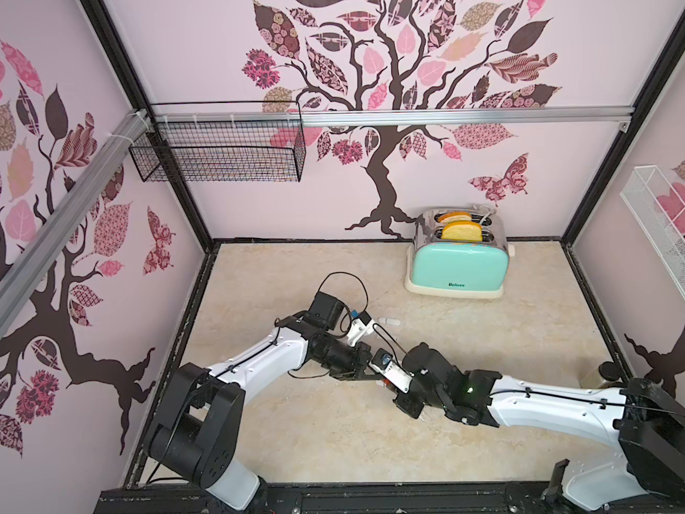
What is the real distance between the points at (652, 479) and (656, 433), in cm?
6.0
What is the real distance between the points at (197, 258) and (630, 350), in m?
1.289
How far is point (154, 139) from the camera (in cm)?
93.5
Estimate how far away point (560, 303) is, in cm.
107.7
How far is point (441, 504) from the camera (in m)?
0.762
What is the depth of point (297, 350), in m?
0.615
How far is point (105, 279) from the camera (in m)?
0.806
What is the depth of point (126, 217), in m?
0.870
